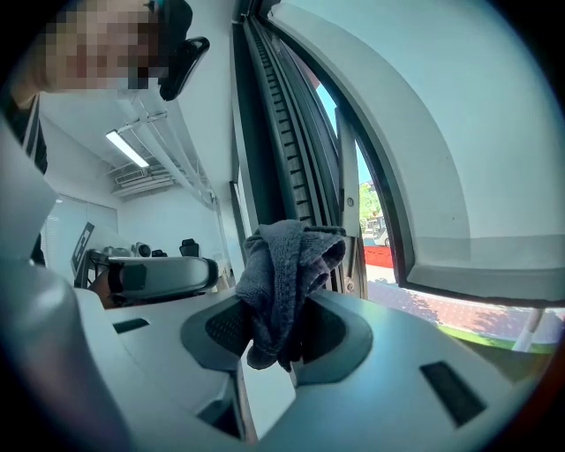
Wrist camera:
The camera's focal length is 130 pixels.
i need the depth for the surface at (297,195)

About 11.6 cm from the camera.

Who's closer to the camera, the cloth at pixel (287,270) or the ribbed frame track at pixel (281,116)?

Should be the cloth.

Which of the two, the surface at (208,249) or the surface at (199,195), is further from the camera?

The surface at (208,249) is further.

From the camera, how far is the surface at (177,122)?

I'd say 80.2 cm.

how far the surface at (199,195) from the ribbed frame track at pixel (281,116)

I'd say 305.7 cm.

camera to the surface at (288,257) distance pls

Estimated at 8.3 cm.

